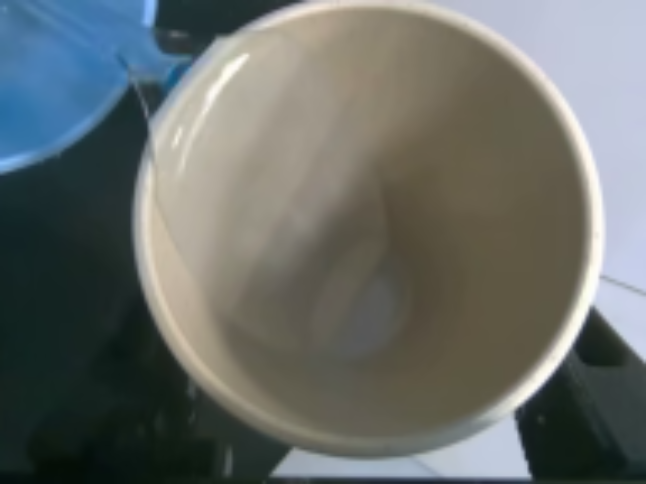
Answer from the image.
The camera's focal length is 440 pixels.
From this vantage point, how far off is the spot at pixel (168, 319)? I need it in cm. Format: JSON {"estimate_cm": 6.5}
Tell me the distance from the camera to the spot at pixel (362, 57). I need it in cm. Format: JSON {"estimate_cm": 9.1}
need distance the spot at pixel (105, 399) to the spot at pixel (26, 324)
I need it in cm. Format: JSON {"estimate_cm": 17.5}
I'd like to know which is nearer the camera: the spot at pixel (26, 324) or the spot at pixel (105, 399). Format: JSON {"estimate": "spot at pixel (105, 399)"}
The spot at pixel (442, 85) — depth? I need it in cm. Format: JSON {"estimate_cm": 9.2}
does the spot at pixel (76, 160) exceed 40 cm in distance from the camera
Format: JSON {"estimate": false}
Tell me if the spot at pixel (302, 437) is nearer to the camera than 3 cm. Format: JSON {"estimate": false}
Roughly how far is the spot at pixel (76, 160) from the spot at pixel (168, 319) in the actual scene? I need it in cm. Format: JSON {"estimate_cm": 17.5}
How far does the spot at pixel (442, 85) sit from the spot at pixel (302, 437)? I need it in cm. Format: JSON {"estimate_cm": 7.3}
